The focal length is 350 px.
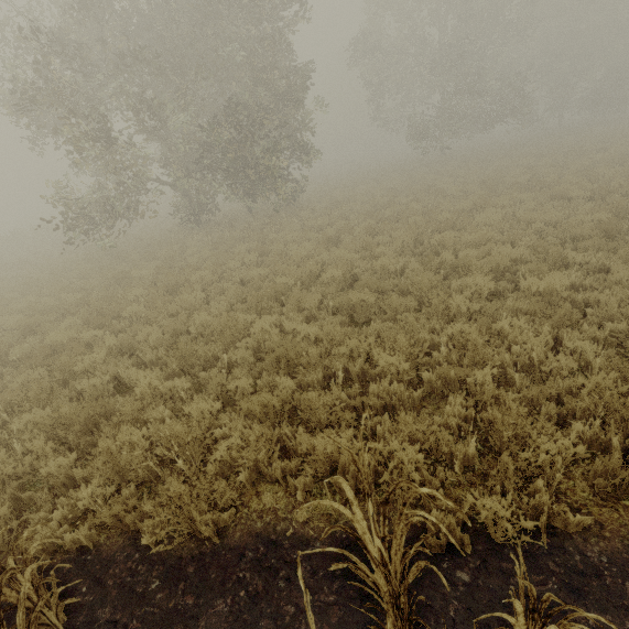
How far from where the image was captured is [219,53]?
1525 cm

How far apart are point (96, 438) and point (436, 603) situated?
4.89 meters

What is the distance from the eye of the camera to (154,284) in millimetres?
12651

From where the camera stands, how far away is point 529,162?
69.7ft

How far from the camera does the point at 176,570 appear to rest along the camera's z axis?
139 inches

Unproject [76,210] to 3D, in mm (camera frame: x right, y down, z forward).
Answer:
(-10332, -4490, 14902)

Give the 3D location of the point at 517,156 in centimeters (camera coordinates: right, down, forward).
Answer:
(1306, -1019, 2321)

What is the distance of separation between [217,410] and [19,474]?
291 cm

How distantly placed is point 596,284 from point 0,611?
29.8ft

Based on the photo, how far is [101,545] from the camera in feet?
12.7

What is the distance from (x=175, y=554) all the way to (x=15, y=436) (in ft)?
12.2

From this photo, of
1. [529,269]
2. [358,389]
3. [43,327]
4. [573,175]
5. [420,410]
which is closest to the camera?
[420,410]

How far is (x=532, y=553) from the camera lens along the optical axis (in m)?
3.21

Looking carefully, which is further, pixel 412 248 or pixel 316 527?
pixel 412 248

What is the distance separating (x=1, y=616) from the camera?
261 cm

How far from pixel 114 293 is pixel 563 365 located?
12.2 meters

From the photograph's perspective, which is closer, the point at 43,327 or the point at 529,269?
the point at 529,269

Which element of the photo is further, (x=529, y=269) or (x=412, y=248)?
(x=412, y=248)

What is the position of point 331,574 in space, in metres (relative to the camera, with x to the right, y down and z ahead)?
(0.15, 2.41, 3.29)

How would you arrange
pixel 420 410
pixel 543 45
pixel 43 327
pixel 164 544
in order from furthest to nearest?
pixel 543 45 > pixel 43 327 > pixel 420 410 > pixel 164 544

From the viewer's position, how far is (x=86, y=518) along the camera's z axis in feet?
13.9

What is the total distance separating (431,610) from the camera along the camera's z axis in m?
2.95
